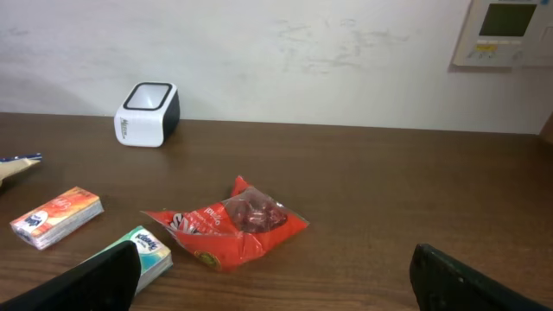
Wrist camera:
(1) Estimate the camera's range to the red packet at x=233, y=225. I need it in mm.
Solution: 306 millimeters.
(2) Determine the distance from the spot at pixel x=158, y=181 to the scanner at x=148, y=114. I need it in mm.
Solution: 149 millimeters.
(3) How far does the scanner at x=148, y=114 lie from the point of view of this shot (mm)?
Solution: 502 millimeters.
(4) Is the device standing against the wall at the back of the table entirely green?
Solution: No, the device is white with a dark-framed top.
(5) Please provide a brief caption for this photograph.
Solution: Packaged items and a small device on a table
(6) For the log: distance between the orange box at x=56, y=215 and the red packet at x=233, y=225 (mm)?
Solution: 204 millimeters.
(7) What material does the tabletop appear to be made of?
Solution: The tabletop appears to be made of wood or a wood-effect laminate.
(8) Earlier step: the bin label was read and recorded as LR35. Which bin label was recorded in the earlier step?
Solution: LR35
